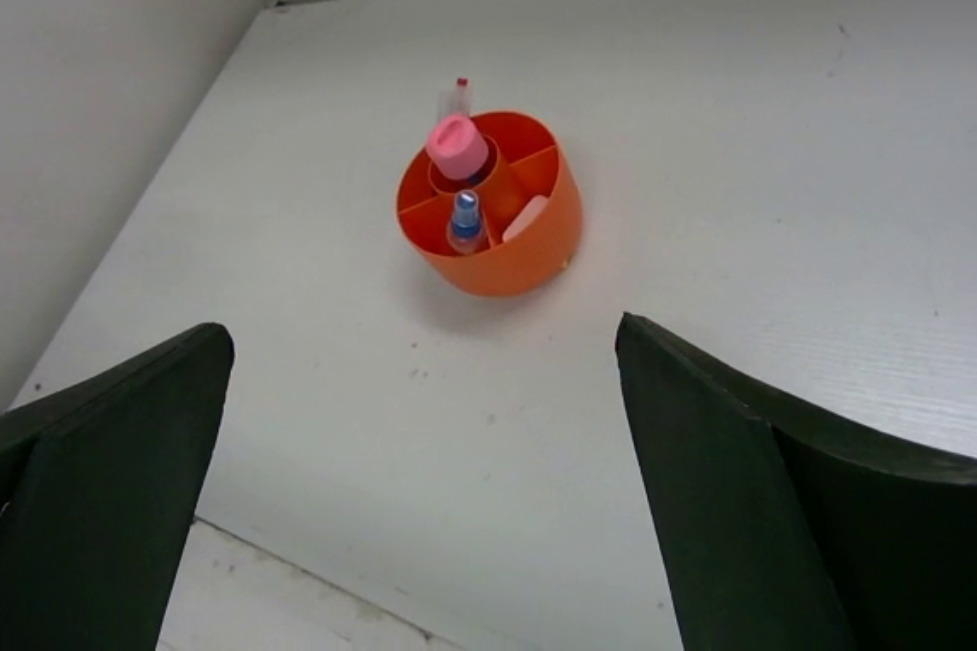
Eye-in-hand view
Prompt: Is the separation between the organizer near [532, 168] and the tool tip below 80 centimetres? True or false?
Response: true

